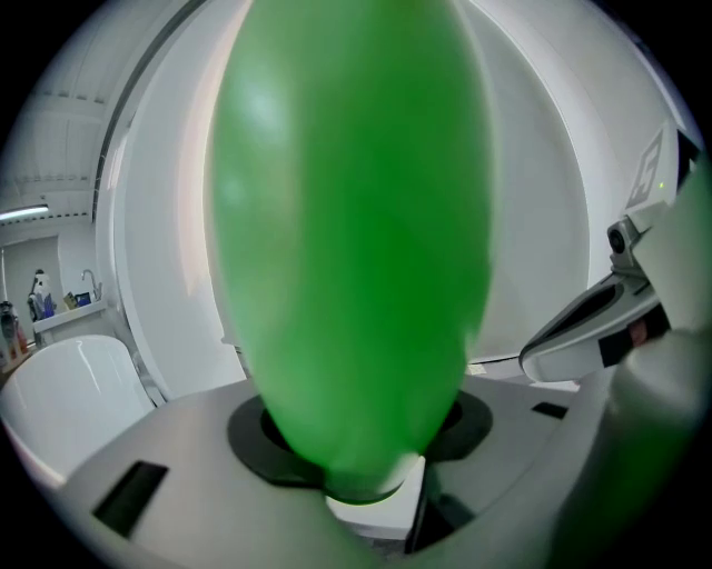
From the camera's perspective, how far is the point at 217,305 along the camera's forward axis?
1.030 feet

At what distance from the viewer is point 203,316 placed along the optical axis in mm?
293

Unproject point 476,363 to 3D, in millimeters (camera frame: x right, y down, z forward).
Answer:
(319, 217, 364)

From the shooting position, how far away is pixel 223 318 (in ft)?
1.034

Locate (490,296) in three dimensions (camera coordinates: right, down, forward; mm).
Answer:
(176, 18, 187)

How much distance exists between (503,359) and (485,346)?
0.973 ft

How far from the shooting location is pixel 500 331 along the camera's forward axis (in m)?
0.190

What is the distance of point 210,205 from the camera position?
0.891 feet

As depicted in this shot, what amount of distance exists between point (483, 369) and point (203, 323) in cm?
67.6

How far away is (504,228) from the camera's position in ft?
0.550

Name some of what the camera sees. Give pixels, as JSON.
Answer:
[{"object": "green bottle", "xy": [350, 243]}]

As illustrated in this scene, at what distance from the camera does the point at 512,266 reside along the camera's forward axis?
0.173 metres

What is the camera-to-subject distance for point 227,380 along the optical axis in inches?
12.93

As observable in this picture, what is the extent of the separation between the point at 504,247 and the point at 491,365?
14.09 inches

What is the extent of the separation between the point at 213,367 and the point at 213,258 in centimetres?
25.3
